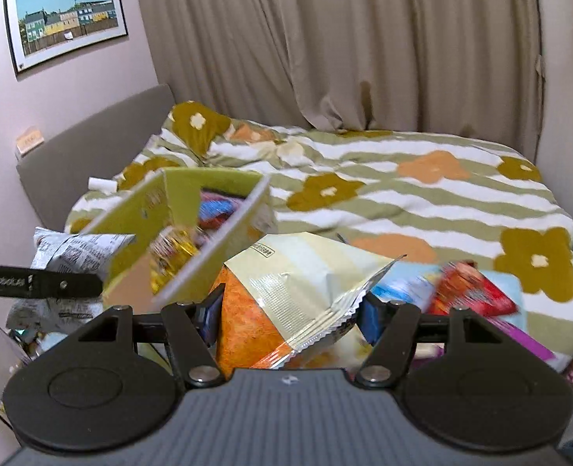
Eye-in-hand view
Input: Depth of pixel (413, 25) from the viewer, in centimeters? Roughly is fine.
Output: 100 cm.
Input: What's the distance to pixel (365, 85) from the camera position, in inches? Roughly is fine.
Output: 47 in from the camera.
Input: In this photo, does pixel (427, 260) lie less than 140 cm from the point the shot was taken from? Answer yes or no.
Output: yes
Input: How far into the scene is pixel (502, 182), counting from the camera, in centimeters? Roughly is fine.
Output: Roughly 80 cm from the viewpoint.
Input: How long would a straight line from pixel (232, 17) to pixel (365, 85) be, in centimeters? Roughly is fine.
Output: They're about 80 cm apart.
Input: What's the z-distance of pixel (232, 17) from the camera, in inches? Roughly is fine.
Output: Roughly 48 in.
